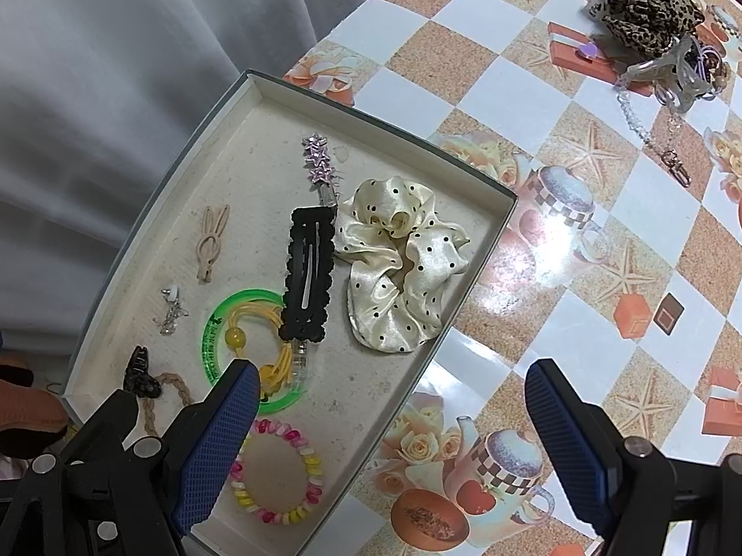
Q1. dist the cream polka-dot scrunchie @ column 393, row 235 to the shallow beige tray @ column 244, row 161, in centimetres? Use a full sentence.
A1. As the crow flies, the cream polka-dot scrunchie @ column 393, row 235 to the shallow beige tray @ column 244, row 161 is 13.5cm.

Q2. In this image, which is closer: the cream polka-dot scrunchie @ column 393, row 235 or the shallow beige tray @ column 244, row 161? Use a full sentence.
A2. Of the shallow beige tray @ column 244, row 161 and the cream polka-dot scrunchie @ column 393, row 235, the one nearer the lens is the cream polka-dot scrunchie.

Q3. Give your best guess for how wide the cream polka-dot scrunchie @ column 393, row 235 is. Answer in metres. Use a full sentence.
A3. The real width of the cream polka-dot scrunchie @ column 393, row 235 is roughly 0.061m.

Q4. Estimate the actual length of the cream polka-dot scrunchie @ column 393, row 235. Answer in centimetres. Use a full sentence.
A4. The object referred to as the cream polka-dot scrunchie @ column 393, row 235 is roughly 9.3cm long.

